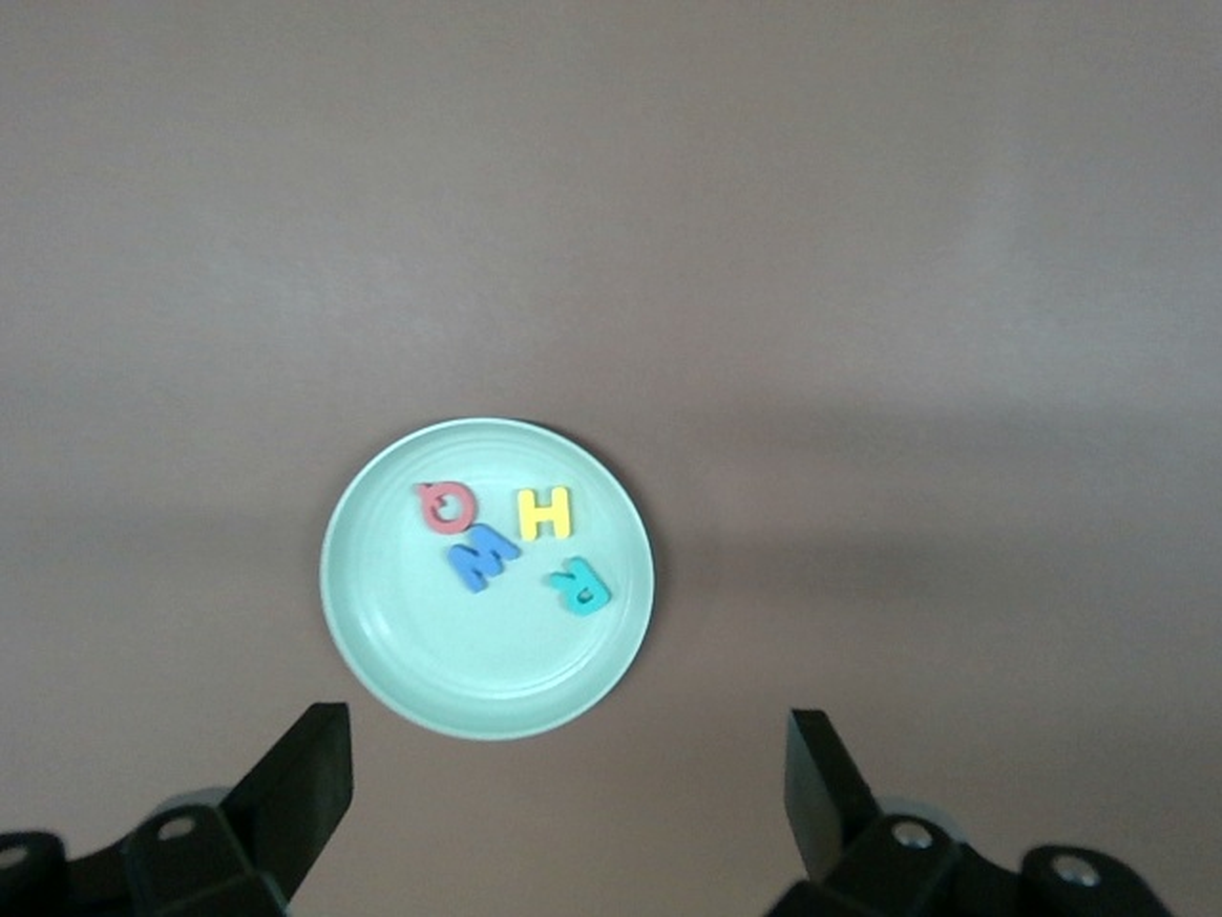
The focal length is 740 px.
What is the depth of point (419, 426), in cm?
45.9
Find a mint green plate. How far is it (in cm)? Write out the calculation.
Location: (489, 663)
Opposite edges: (321, 578), (652, 578)
Span in pixels = 652 − 321 = 331 px
Actual span ≈ 19.9 cm
Depth = focal length × actual span / span in pixels = 740 × 19.9 / 331 = 44.5 cm
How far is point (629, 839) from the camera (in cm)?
49.8
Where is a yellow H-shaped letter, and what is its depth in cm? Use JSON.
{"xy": [531, 514], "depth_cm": 45.7}
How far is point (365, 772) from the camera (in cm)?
49.1
